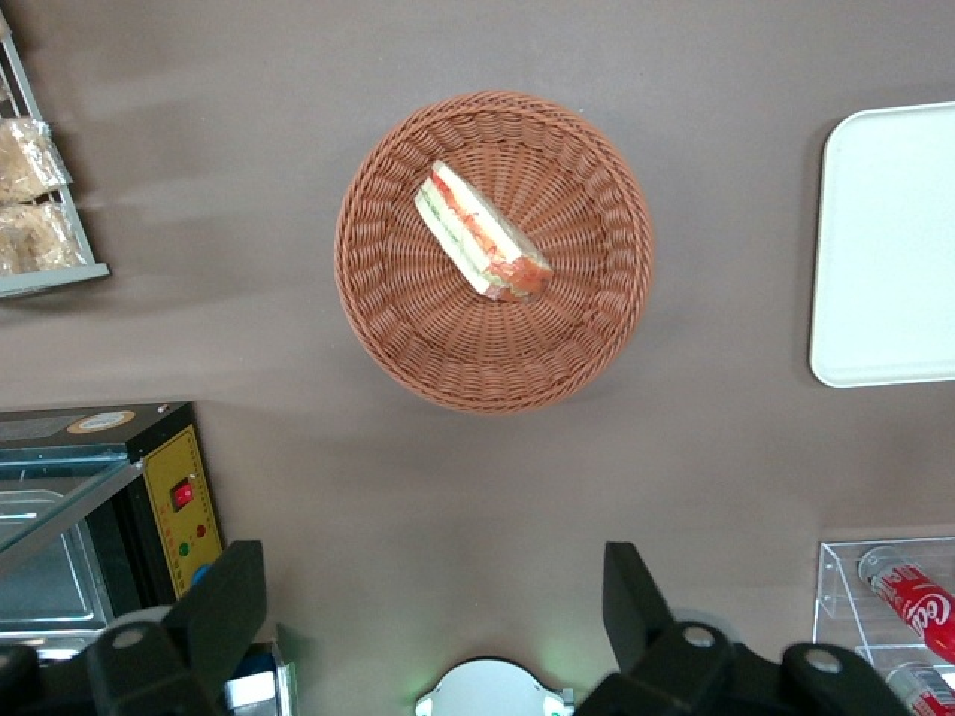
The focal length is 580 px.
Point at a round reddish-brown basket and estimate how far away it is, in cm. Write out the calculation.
Pixel: (388, 321)
Opposite edges: (381, 366), (607, 140)
Span in the image = √((607 − 381)² + (366 − 140)²) = 320 px
Actual span ≈ 29.2 cm
Depth = focal length × actual span ÷ span in the image = 580 × 29.2 ÷ 320 = 52.9 cm
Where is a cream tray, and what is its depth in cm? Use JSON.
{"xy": [888, 246], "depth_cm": 56.1}
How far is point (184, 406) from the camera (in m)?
0.632
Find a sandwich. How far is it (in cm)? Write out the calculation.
Pixel: (482, 236)
Opposite edges: (452, 262), (500, 213)
Span in the image = √((500 − 452)² + (262 − 213)²) = 69 px
Actual span ≈ 5.7 cm
Depth = focal length × actual span ÷ span in the image = 580 × 5.7 ÷ 69 = 47.9 cm
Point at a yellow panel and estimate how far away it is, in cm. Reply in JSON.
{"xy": [178, 515], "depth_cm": 60.0}
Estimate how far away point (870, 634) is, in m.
0.682
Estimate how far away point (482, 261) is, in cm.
46.5
